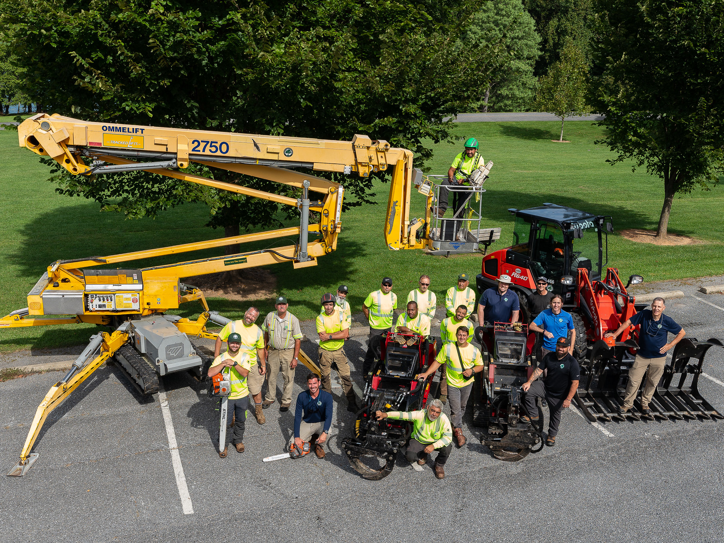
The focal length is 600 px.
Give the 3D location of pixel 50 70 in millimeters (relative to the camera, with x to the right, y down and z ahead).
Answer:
(-6111, -3948, 11744)

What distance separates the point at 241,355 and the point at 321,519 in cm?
255

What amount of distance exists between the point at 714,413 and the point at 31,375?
1158 cm

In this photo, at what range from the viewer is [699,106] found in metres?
17.3

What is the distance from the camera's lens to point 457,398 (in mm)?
8927

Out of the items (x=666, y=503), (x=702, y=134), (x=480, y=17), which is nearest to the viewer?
(x=666, y=503)

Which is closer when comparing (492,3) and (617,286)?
(617,286)

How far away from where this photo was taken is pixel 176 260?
17641mm

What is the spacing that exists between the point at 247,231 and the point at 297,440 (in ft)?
25.4

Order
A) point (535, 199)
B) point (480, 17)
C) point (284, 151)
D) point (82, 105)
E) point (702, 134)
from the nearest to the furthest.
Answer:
point (284, 151) → point (82, 105) → point (702, 134) → point (535, 199) → point (480, 17)

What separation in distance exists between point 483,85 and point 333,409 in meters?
7.66

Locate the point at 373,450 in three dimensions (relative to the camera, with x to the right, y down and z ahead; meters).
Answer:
(0.15, 2.38, 7.99)

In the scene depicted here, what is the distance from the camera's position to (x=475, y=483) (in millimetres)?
8045

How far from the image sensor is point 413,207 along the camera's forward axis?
77.8 feet

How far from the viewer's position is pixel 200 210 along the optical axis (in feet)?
75.5

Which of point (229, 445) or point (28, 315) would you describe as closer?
point (229, 445)

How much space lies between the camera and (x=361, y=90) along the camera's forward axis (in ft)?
39.1

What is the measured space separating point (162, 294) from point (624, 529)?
7.70 metres

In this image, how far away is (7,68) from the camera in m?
14.6

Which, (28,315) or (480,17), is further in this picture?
(480,17)

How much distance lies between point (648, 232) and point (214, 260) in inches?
665

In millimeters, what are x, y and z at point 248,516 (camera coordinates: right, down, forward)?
(-1372, 2966, 7270)

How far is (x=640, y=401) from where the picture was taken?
9.91 m
